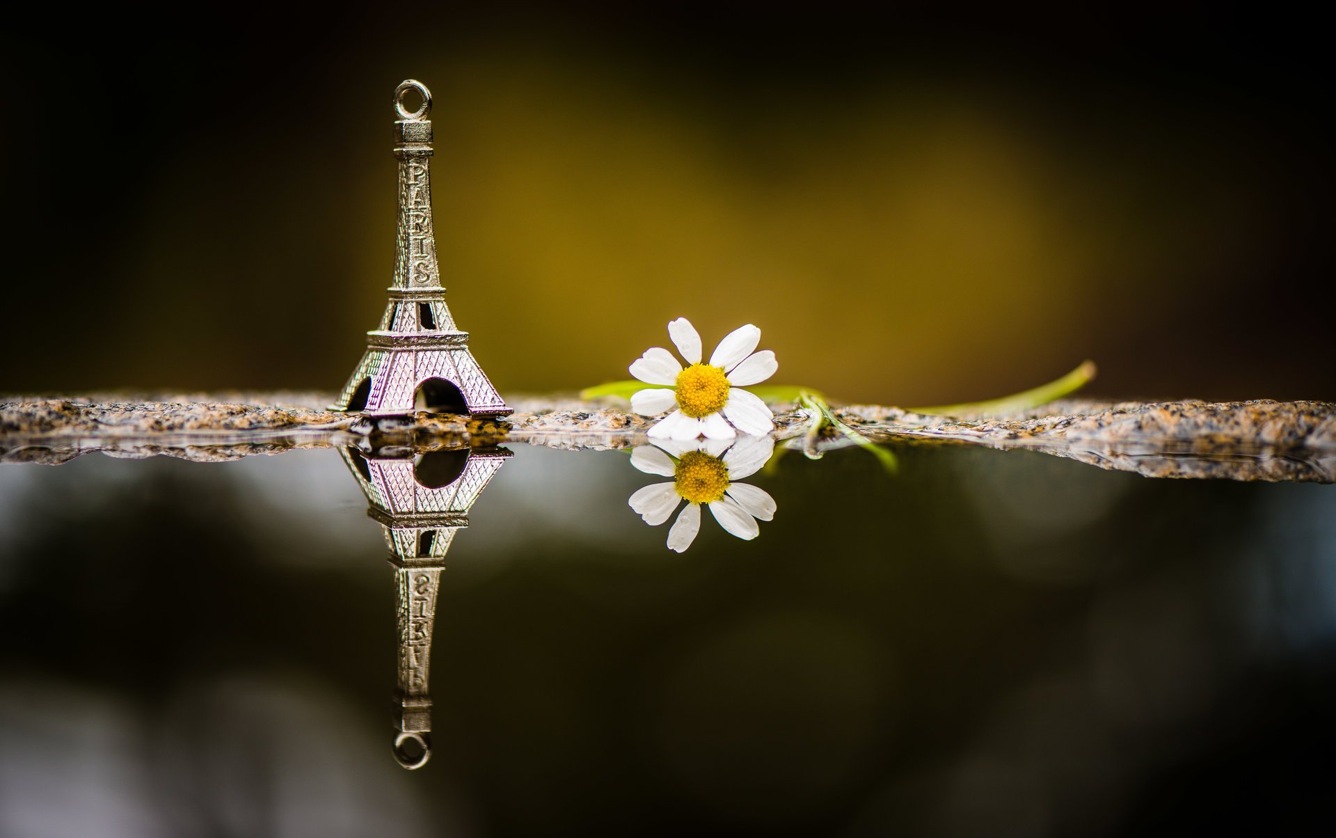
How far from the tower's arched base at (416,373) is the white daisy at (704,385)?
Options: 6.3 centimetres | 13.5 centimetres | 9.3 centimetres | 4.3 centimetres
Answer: 4.3 centimetres
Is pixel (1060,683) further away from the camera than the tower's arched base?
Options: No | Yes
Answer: No
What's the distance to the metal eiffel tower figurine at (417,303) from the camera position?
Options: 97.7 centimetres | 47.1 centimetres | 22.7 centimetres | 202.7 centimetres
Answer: 22.7 centimetres
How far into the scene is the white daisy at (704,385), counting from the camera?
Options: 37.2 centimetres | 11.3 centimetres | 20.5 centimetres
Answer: 20.5 centimetres
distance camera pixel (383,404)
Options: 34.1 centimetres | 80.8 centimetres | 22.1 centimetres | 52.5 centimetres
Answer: 22.1 centimetres
